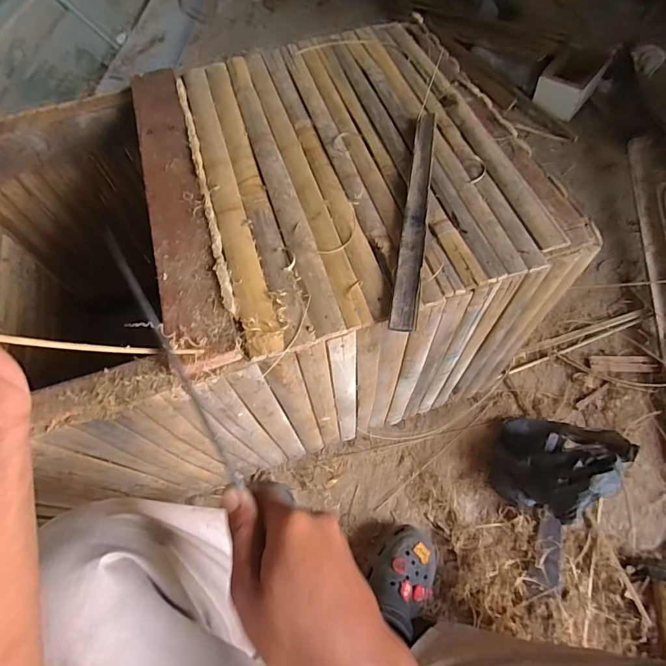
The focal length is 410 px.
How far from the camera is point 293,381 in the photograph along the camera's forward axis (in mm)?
423

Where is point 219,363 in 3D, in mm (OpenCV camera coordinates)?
(-100, 27, 363)

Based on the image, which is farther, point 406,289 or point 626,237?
point 626,237

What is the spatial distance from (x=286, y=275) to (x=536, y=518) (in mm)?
602

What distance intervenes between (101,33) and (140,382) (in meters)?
1.56

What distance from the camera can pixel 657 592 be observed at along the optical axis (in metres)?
0.63

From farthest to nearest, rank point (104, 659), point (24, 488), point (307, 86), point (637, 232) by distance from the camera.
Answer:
point (637, 232), point (307, 86), point (104, 659), point (24, 488)

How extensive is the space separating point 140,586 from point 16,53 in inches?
58.42

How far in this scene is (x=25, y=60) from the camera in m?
1.16

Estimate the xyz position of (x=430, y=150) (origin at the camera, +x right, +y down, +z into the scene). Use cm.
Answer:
(10.7, -20.1, 45.6)

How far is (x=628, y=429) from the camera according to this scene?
0.75 metres

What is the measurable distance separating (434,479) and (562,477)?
0.659ft

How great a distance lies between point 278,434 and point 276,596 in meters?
0.34

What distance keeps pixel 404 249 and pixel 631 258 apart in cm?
81.6

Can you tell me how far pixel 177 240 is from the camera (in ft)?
1.36

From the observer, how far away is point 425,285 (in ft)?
1.26

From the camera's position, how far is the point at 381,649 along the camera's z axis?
0.22 meters

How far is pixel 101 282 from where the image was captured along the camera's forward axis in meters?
0.81

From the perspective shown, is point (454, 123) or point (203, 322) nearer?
point (203, 322)

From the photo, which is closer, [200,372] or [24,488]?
[24,488]

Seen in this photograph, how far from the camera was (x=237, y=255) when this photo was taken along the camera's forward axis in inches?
16.35

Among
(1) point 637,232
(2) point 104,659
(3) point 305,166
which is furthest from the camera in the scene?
(1) point 637,232

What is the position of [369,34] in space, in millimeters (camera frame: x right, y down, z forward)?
(53, -430, 596)
